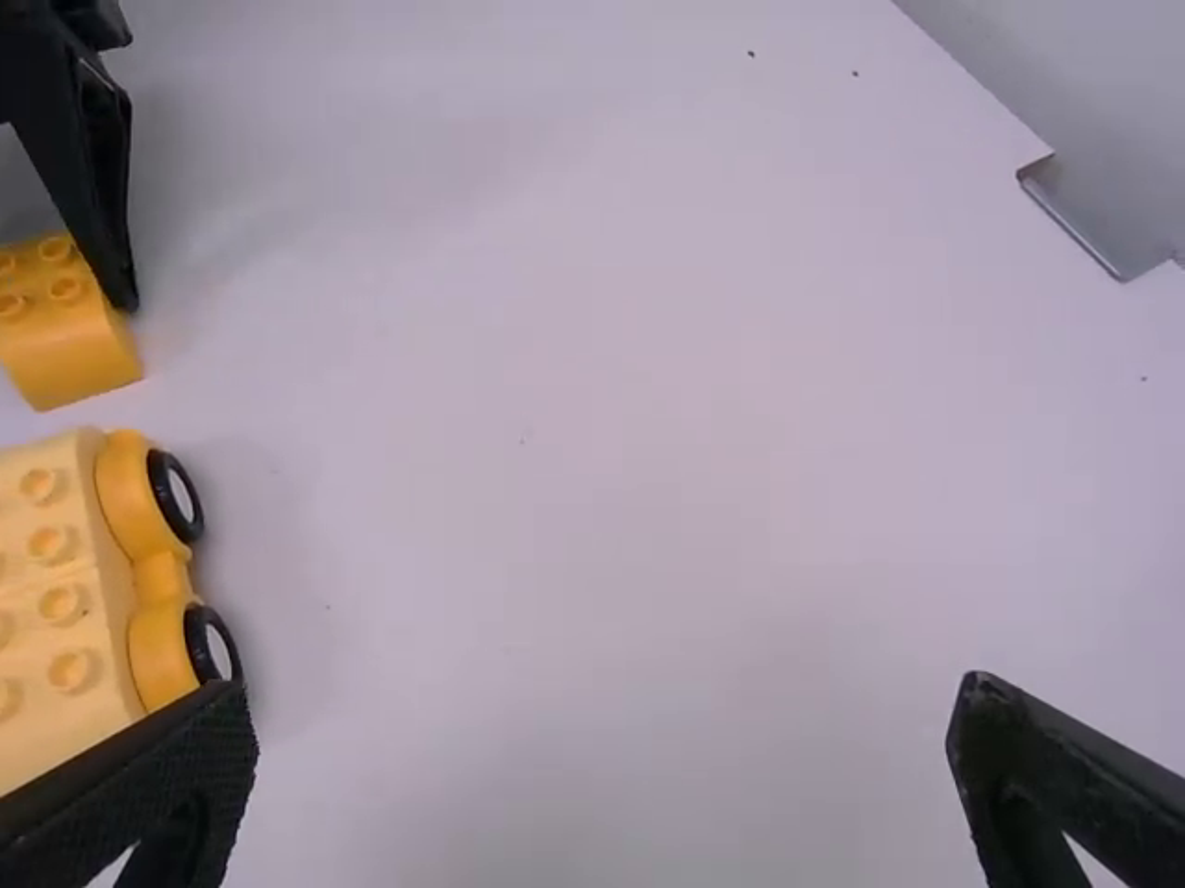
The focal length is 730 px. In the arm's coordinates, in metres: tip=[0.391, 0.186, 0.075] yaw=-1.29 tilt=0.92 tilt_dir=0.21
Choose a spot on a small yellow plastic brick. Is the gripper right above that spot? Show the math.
Small yellow plastic brick: pixel (67, 350)
Where the gripper would land: (564, 769)
Error right in the picture: about -0.154 m
Error up in the picture: about 0.116 m
Picture right, in the arm's axes = (cos(yaw), sin(yaw)) = (cos(-1.29), sin(-1.29)) = (0.277, -0.961)
Picture up, in the arm's axes = (-sin(yaw), cos(yaw)) = (0.961, 0.277)
Move = error right * picture right + error up * picture up = -0.154 * (0.277, -0.961) + 0.116 * (0.961, 0.277) = (0.069, 0.180) m
Target = tip + move = (0.391, 0.186) + (0.069, 0.180) = (0.460, 0.366) m
Distance to move = sqrt(0.069^2 + 0.180^2) = 0.193 m
Lined up (within 0.02 m)? 0.193 >= 0.02, so no
